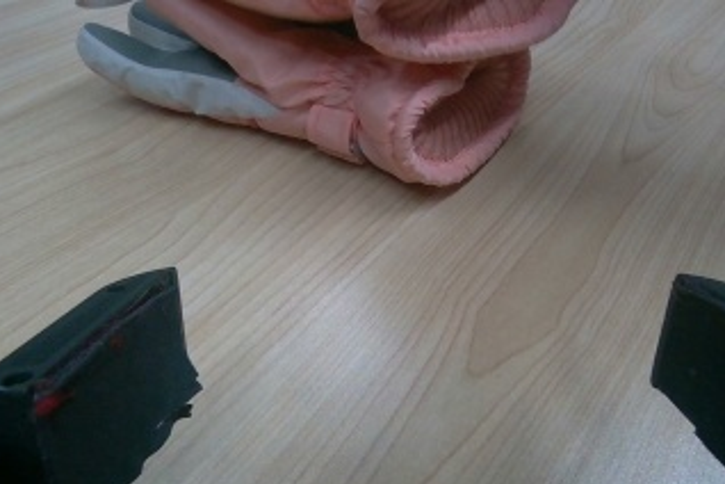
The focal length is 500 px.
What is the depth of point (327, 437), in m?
0.132
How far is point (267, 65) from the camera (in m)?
0.207
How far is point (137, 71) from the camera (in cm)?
23.7
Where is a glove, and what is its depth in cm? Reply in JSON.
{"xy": [418, 119], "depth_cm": 18.2}
